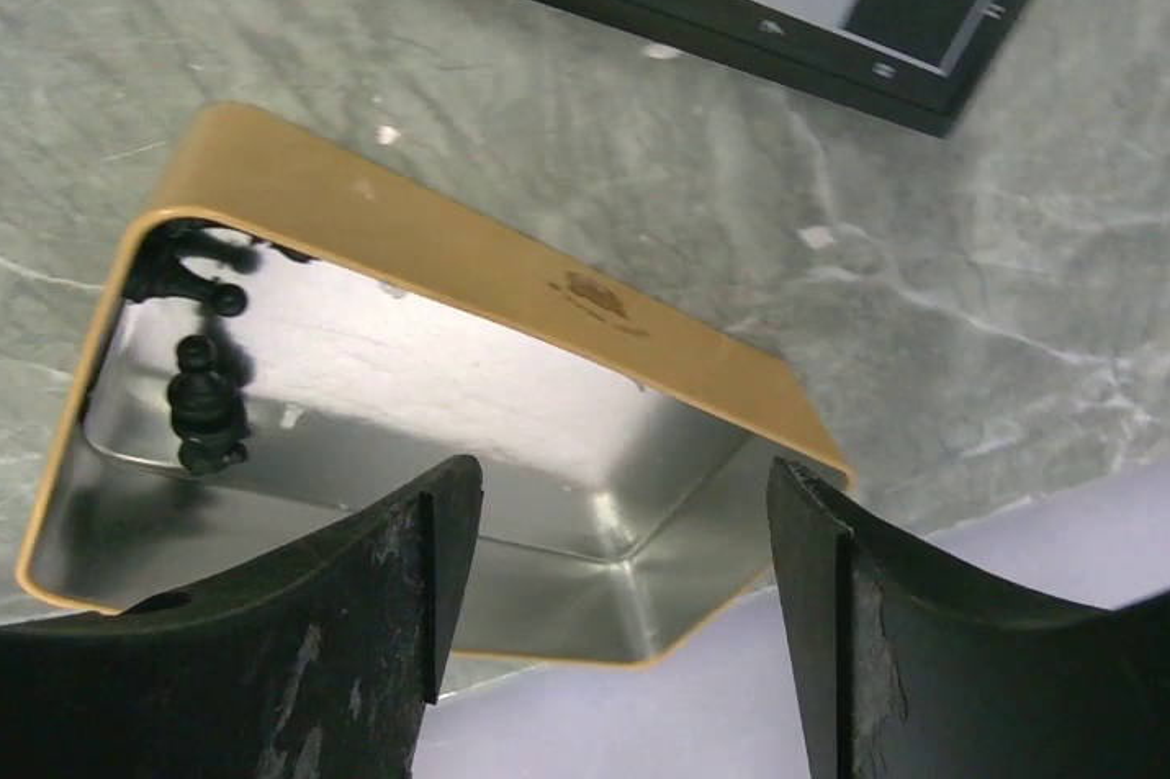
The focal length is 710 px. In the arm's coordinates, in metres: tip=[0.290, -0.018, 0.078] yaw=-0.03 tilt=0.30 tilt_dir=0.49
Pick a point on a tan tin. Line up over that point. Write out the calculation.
Tan tin: pixel (434, 239)
Where the gripper would land: (563, 284)
Error right in the image ≈ -0.030 m
Error up in the image ≈ 0.033 m
Image right, in the arm's axes = (cos(yaw), sin(yaw)) = (cos(-0.03), sin(-0.03)) = (1.000, -0.030)
Image up, in the arm's axes = (-sin(yaw), cos(yaw)) = (0.030, 1.000)
Move = error right · image right + error up · image up = -0.030 · (1.000, -0.030) + 0.033 · (0.030, 1.000) = (-0.029, 0.034) m
Target = tip + move = (0.290, -0.018) + (-0.029, 0.034) = (0.261, 0.016) m
Length of the move = √((-0.029)² + 0.034²) = 0.045 m
Lined up to begin with (within 0.02 m)? 0.045 ≥ 0.02, so no
